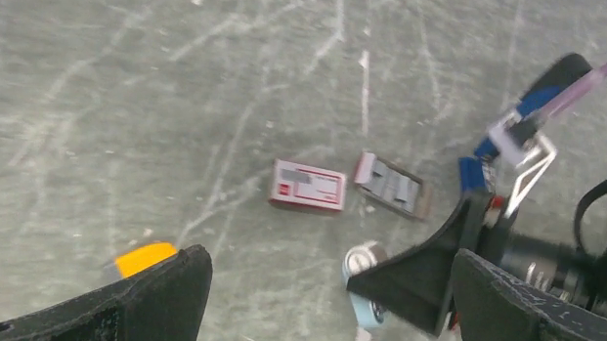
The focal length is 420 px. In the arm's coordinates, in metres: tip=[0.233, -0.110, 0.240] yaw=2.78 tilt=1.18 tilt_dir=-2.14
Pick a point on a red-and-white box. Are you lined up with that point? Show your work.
Red-and-white box: pixel (309, 187)
Going straight down, the gripper lands at: (215, 283)
Gap right in the picture ≈ 0.073 m
Gap up in the picture ≈ 0.090 m
Picture right, in the arm's axes = (cos(yaw), sin(yaw)) = (cos(2.78), sin(2.78)) = (-0.935, 0.354)
Picture up, in the arm's axes = (-sin(yaw), cos(yaw)) = (-0.354, -0.935)
Move = gap right · picture right + gap up · picture up = 0.073 · (-0.935, 0.354) + 0.090 · (-0.354, -0.935) = (-0.100, -0.058) m
Target = tip + move = (0.233, -0.110) + (-0.100, -0.058) = (0.133, -0.168) m
Length of the move = √((-0.100)² + (-0.058)²) = 0.116 m
Lined up (within 0.02 m)? 0.116 ≥ 0.02, so no
